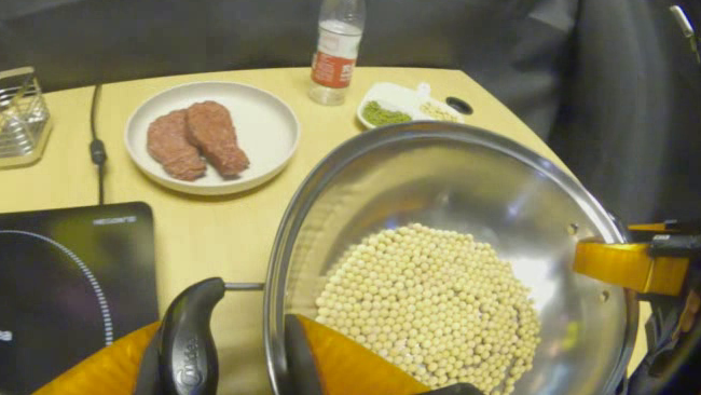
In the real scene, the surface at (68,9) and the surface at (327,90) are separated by 41.2 centimeters, point to point.
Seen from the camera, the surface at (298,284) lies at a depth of 19.1 centimeters.
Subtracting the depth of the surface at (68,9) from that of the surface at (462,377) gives -8.0 centimeters.
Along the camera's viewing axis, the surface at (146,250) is 21.9 centimeters out.
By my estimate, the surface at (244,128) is 41.3 centimeters from the camera.
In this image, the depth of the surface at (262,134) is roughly 41.5 centimeters.
